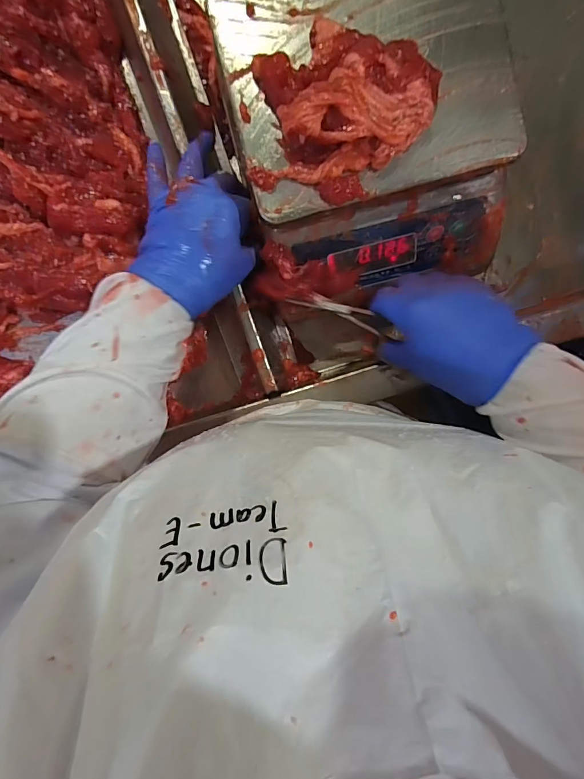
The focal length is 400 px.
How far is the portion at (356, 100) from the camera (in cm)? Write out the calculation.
Endpoints: (250, 72), (441, 73)
True size ≈ 14.6 cm
Size in pixels = √((441 - 250)² + (73 - 72)²) = 191 px
Distance = focal length · true size / size in pixels = 400 · 14.6 / 191 = 30.6 cm
